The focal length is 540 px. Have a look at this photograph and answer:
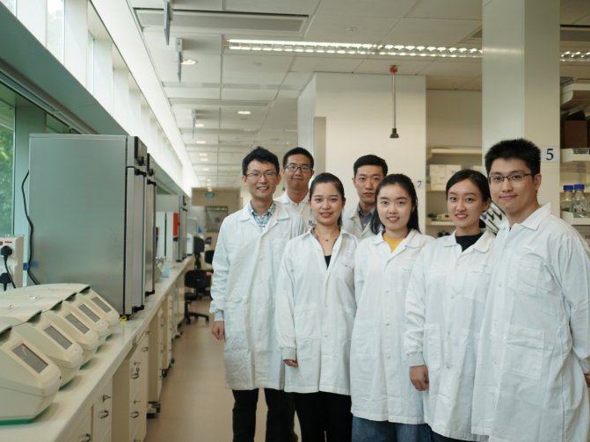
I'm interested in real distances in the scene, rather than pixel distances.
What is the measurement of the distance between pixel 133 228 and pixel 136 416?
1.01m

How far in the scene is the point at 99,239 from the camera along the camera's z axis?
2.71m

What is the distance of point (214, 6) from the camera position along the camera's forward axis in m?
4.20

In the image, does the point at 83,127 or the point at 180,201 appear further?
the point at 180,201

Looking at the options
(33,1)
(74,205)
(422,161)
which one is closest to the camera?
(74,205)

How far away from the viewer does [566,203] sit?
342 centimetres

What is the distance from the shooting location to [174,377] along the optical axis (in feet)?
16.0

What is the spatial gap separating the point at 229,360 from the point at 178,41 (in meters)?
3.32

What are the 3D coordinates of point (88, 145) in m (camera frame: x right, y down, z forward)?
(-1.02, -0.38, 2.71)

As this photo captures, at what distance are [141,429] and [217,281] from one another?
3.48 ft

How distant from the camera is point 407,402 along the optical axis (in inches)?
83.3

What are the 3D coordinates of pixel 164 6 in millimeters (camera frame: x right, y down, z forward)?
(-898, -1481, 3766)

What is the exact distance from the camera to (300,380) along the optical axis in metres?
2.31

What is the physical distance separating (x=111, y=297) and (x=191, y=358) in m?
3.06

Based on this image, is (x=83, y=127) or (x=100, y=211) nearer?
(x=100, y=211)

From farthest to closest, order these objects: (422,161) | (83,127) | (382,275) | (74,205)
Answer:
(422,161), (83,127), (74,205), (382,275)

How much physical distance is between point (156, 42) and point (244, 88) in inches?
69.3

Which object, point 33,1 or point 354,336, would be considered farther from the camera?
point 33,1

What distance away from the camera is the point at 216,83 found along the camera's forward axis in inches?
254

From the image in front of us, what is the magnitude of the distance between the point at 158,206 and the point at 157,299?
3.59 m

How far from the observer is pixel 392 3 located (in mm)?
4063

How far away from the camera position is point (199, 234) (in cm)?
1085

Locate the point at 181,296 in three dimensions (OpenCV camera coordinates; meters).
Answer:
(-1.51, 1.01, 7.25)
